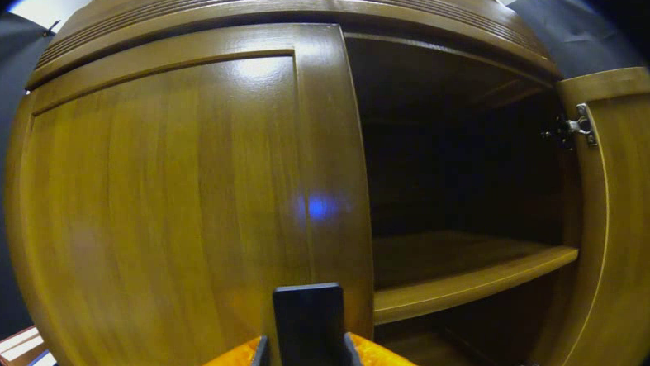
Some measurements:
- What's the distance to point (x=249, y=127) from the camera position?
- 5.2 in
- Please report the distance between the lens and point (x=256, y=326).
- 4.7 in
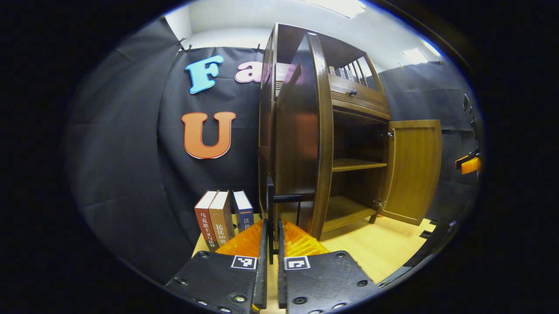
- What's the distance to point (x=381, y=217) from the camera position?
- 23.0 in
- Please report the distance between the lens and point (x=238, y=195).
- 17.0 in
